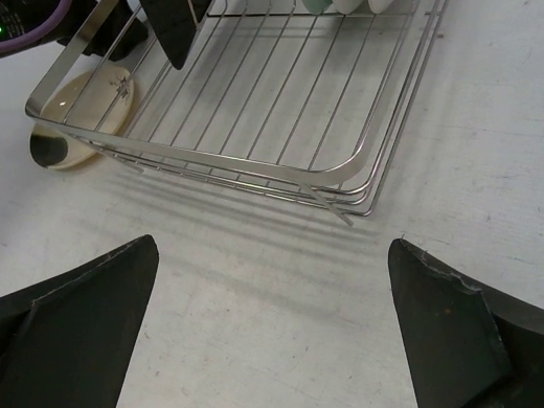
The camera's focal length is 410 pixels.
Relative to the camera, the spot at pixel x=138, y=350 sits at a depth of 33.1 cm.
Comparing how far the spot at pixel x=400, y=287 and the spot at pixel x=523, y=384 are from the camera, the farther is the spot at pixel x=400, y=287.
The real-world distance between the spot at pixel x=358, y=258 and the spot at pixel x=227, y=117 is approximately 20.6 cm.
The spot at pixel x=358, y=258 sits 29.4 cm from the camera.
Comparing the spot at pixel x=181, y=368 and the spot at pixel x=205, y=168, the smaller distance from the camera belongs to the spot at pixel x=181, y=368.
